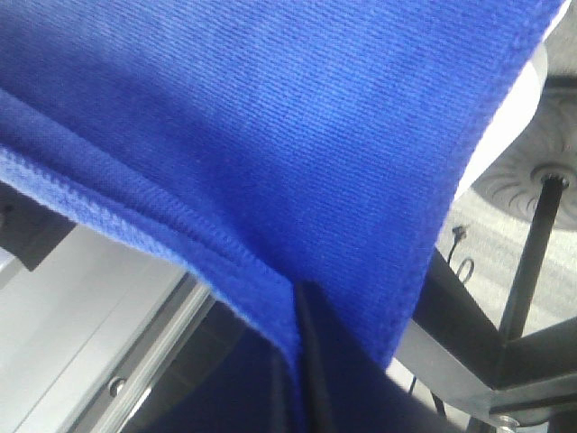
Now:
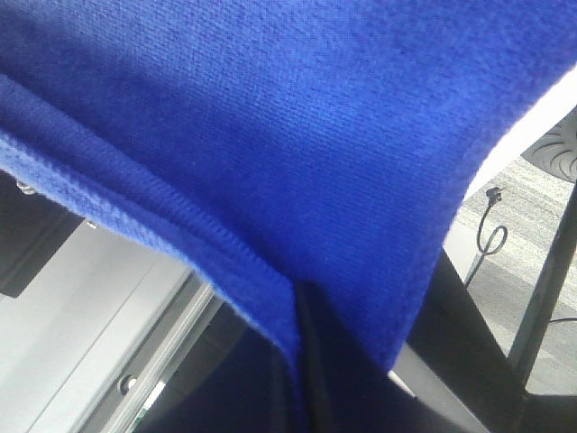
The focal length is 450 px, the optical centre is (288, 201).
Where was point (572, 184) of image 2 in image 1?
[529, 224]
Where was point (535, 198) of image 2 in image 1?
[497, 241]
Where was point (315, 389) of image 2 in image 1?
on the gripper
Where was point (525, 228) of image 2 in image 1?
[489, 270]
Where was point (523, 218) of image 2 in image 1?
[486, 261]
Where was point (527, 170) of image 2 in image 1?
[488, 212]
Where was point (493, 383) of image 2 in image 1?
[485, 343]
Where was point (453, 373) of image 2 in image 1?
[448, 336]
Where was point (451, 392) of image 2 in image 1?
[447, 353]
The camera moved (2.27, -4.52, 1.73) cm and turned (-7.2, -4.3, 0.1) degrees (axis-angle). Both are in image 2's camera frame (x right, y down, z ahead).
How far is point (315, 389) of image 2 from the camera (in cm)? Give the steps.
Same point in image 1: it moves with the camera, so can't triangulate
Depth ≈ 7.2 cm
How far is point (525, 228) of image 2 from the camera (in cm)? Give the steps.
Same point in image 1: (489, 270)
Lens distortion: small
Corrected for the turn = (489, 270) rotated by (7.2, 4.3, -0.1) degrees = (528, 214)
Parallax in y = 214 − 228 = -14 px
Pixels from centre = 214 − 201 = 13 px
Depth = (focal length × move down − pixels from centre × move ahead) ÷ parallax = (450 × (-4.52) − 13 × 1.73) ÷ (-14) = (-2034 − 22.49) ÷ (-14) = -2056.49 ÷ (-14) = 146.9 cm
